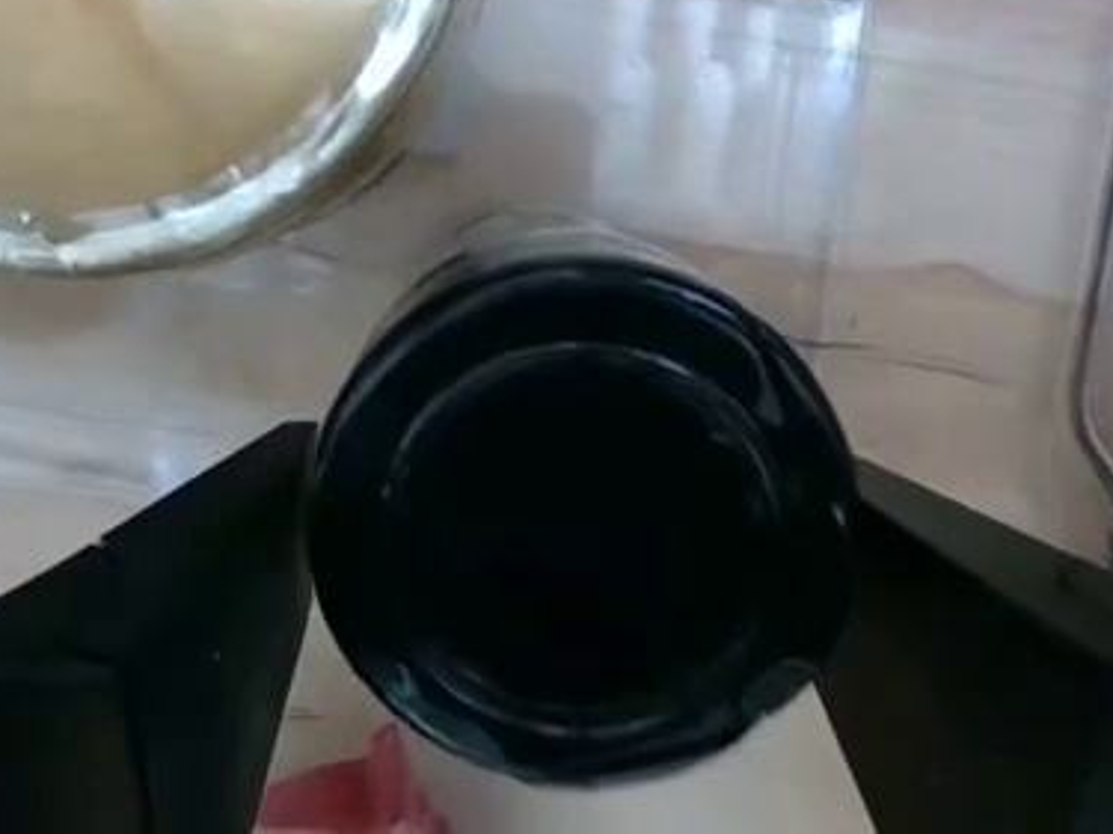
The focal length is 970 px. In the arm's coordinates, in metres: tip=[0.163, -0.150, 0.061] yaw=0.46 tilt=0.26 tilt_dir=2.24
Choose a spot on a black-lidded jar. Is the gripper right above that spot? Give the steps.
Black-lidded jar: pixel (580, 506)
Spot straight below the gripper: (551, 469)
Offset right in the picture: about 0.001 m
Offset up in the picture: about 0.006 m (measured in the arm's xy plane; from this camera angle, the point appears below the landing spot)
Picture right, in the arm's axes = (cos(yaw), sin(yaw)) = (cos(0.46), sin(0.46)) = (0.896, 0.444)
Picture up, in the arm's axes = (-sin(yaw), cos(yaw)) = (-0.444, 0.896)
Move = offset right * picture right + offset up * picture up = 0.001 * (0.896, 0.444) + 0.006 * (-0.444, 0.896) = (-0.002, 0.006) m
Target = tip + move = (0.163, -0.150) + (-0.002, 0.006) = (0.161, -0.144) m
Length of the move = sqrt((-0.002)^2 + 0.006^2) = 0.006 m
Lined up (within 0.02 m)? 0.006 < 0.02, so yes
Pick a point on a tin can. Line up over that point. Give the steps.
Tin can: pixel (57, 7)
Spot straight below the gripper: (551, 469)
Offset right in the picture: about -0.037 m
Offset up in the picture: about 0.043 m
Picture right, in the arm's axes = (cos(yaw), sin(yaw)) = (cos(0.46), sin(0.46)) = (0.896, 0.444)
Picture up, in the arm's axes = (-sin(yaw), cos(yaw)) = (-0.444, 0.896)
Move = offset right * picture right + offset up * picture up = -0.037 * (0.896, 0.444) + 0.043 * (-0.444, 0.896) = (-0.052, 0.022) m
Target = tip + move = (0.163, -0.150) + (-0.052, 0.022) = (0.111, -0.128) m
Length of the move = sqrt((-0.052)^2 + 0.022^2) = 0.056 m
Lined up before the move (within 0.02 m)? 0.056 >= 0.02, so no
